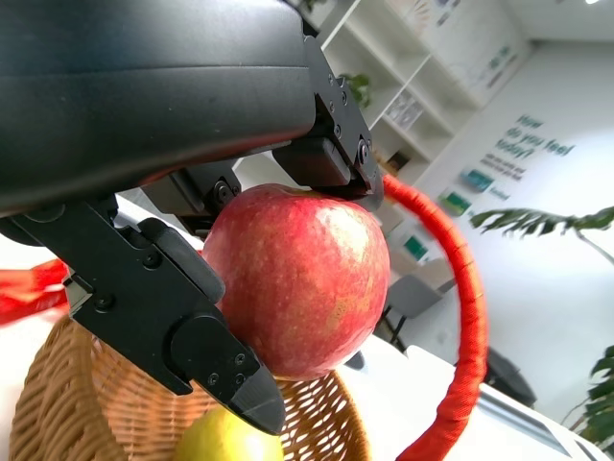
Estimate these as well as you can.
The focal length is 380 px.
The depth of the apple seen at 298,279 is 0.110 metres.
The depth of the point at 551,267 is 2.480 metres.
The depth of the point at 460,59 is 3.473 metres.
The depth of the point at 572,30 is 3.055 metres.
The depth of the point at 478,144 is 3.527 metres.
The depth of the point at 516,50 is 3.516 metres.
